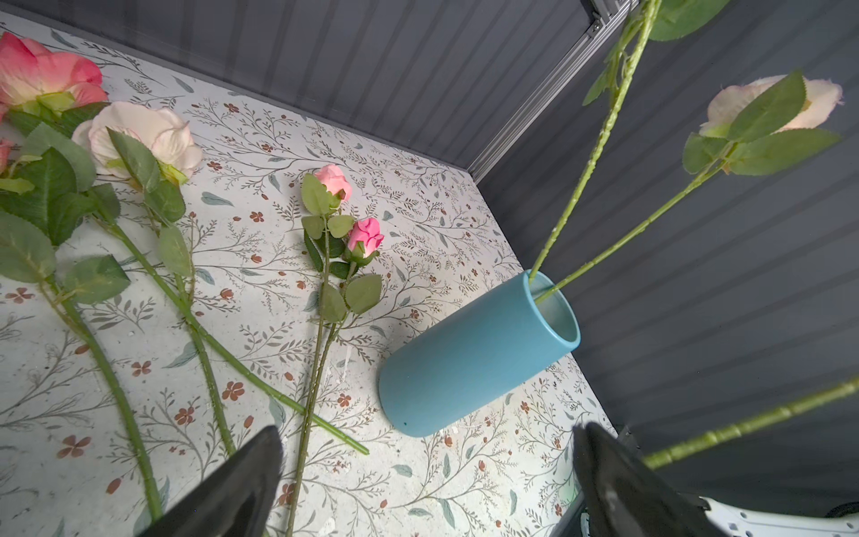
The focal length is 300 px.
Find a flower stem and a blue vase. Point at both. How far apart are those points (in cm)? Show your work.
Flower stem: at (73, 319), depth ≈ 22.8 cm
Blue vase: at (505, 336), depth ≈ 24.3 cm
Gap across the image ≈ 33.3 cm
Depth gap = 24.3 − 22.8 = 1.5 cm
Distance = √(gap across the image² + depth gap²) = √(33.3² + 1.5²) = 33.3 cm
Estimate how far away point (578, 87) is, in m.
0.73
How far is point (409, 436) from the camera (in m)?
0.35
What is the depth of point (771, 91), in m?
0.24
